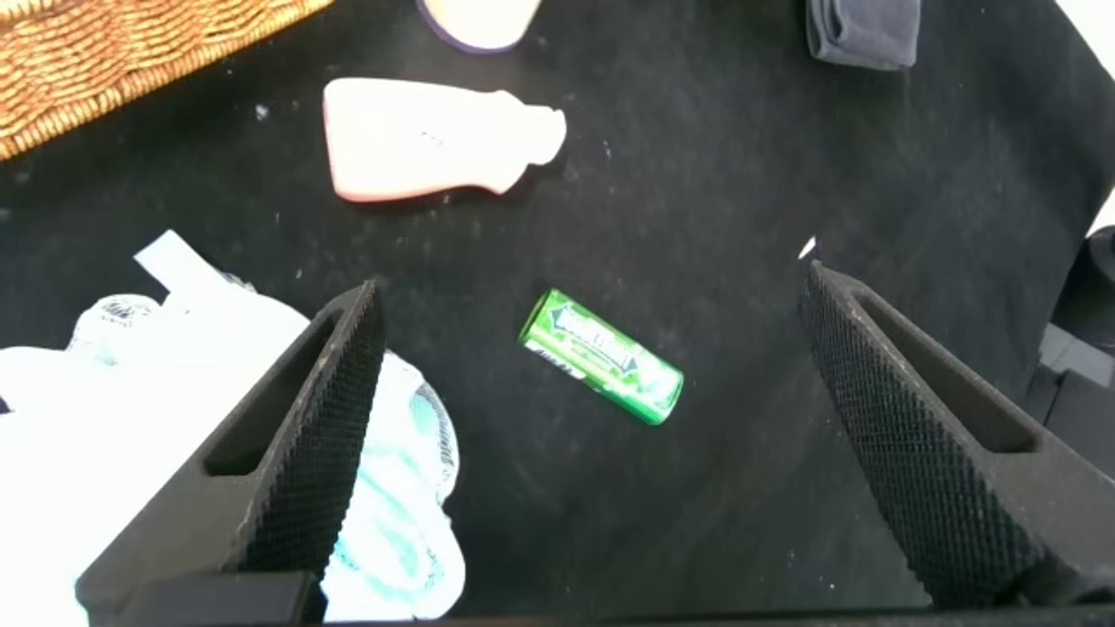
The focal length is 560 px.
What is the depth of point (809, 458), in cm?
31.5
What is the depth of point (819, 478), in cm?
31.5
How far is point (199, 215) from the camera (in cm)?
23.3
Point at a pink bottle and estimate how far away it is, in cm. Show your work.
Position in the image: (424, 138)
Edge pixels: (328, 140), (563, 140)
Size in the image = 563 - 328 = 235 px
True size ≈ 11.3 cm
Distance from the camera = focal length · true size / size in the image = 560 · 11.3 / 235 = 26.9 cm
